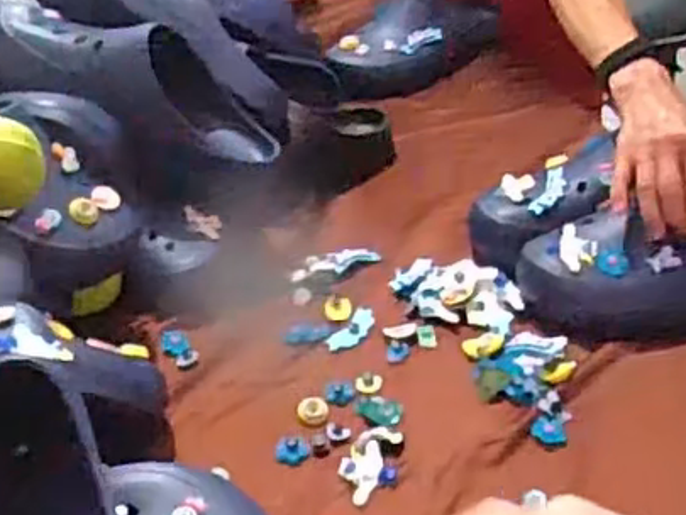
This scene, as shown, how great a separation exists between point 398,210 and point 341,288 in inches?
6.79

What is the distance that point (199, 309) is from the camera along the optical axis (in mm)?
937

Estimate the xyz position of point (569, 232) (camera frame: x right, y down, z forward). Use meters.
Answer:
(0.197, -0.021, 0.900)

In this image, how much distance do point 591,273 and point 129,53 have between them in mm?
454

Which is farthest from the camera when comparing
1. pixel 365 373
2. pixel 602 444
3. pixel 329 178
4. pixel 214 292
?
pixel 329 178

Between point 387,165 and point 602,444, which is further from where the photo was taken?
point 387,165

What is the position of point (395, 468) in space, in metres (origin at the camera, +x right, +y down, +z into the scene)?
(0.039, 0.156, 0.763)

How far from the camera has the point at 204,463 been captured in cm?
78.8

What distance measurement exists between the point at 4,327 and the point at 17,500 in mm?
139

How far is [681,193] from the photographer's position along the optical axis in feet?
2.830

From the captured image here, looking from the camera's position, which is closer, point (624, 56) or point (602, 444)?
point (602, 444)

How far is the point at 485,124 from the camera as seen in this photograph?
1.227 metres

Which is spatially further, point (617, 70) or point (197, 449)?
point (617, 70)

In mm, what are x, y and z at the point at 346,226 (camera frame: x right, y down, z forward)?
(3, -32, 1061)

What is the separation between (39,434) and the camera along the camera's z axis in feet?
1.668

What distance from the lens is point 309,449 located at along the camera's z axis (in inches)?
31.14

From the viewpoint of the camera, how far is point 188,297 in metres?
0.947

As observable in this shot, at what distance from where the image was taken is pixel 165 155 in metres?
0.939

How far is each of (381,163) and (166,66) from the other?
12.33 inches

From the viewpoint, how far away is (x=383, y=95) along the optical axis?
1.263m

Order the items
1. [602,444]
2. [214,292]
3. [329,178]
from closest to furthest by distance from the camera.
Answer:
[602,444]
[214,292]
[329,178]

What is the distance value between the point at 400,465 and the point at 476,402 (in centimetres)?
9.3

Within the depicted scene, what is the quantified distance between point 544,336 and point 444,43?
21.54 inches
